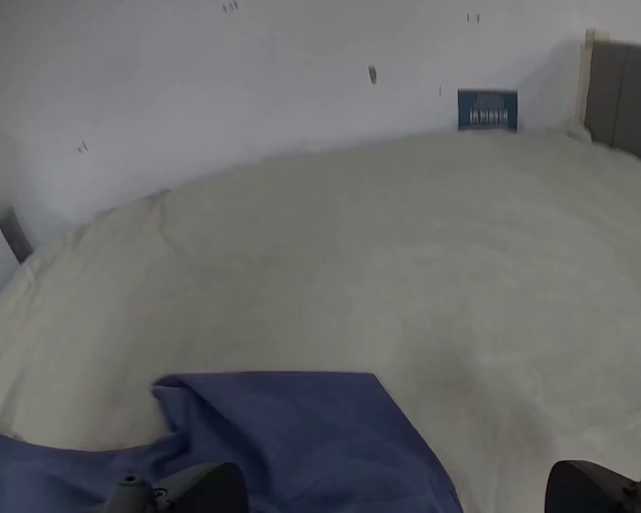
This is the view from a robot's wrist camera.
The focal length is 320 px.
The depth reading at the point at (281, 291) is 322 millimetres.
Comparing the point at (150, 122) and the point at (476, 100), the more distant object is the point at (150, 122).
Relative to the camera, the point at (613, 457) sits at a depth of 103 millimetres.
